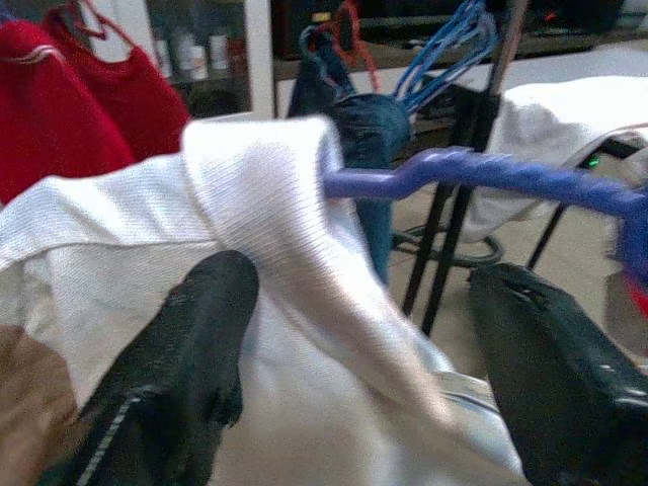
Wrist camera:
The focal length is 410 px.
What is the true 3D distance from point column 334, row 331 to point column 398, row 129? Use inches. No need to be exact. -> It comes to 12 inches.
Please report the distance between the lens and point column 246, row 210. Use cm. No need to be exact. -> 10 centimetres, roughly.
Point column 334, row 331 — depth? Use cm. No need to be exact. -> About 10 centimetres.
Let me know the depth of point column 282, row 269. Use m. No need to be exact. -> Approximately 0.10 metres.
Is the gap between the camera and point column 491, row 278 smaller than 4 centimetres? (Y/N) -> N.
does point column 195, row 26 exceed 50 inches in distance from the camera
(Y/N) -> N.
